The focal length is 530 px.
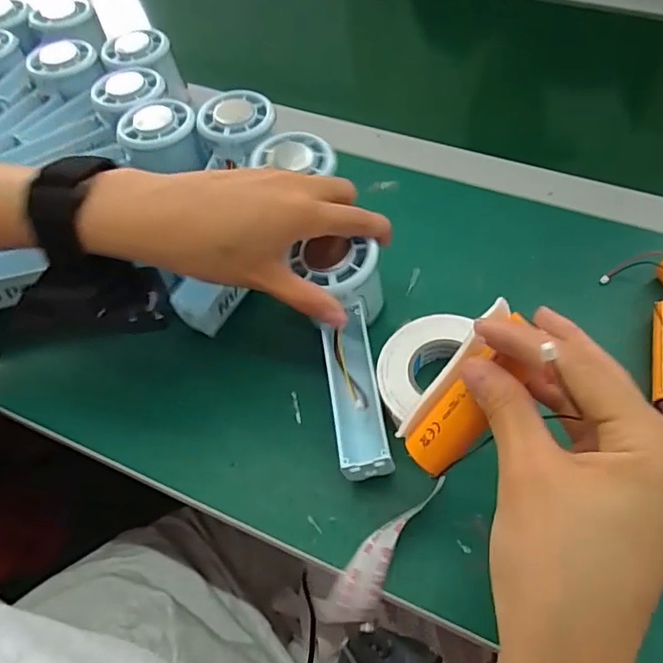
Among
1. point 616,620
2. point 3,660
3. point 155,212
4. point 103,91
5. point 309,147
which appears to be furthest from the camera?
point 103,91

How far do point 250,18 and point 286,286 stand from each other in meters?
1.08

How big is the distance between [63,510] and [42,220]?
33.5cm

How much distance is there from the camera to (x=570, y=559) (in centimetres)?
14.2

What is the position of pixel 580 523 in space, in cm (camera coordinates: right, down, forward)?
(7.1, 5.4, 14.3)

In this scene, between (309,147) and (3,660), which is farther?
(309,147)

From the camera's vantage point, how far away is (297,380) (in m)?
0.34

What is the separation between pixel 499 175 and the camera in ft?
1.44

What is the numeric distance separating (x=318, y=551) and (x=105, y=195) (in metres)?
0.20

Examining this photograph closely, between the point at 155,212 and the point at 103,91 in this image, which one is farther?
the point at 103,91

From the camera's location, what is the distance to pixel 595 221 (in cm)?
37.6

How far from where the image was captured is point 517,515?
0.15m

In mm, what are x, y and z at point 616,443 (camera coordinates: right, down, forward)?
(86, 33, 150)

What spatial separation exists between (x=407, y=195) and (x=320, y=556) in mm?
283

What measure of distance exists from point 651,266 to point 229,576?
0.40 m

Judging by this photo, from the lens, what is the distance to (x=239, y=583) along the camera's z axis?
447 millimetres

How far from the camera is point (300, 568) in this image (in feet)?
1.48

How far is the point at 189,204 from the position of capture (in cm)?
27.1

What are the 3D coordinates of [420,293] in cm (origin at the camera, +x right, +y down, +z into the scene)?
(7.8, -3.2, 43.5)

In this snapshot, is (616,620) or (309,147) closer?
(616,620)

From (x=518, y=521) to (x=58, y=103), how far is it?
0.51 metres

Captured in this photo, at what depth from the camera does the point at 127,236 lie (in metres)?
0.27

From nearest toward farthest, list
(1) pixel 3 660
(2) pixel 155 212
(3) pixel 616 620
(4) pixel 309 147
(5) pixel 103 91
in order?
(3) pixel 616 620, (1) pixel 3 660, (2) pixel 155 212, (4) pixel 309 147, (5) pixel 103 91
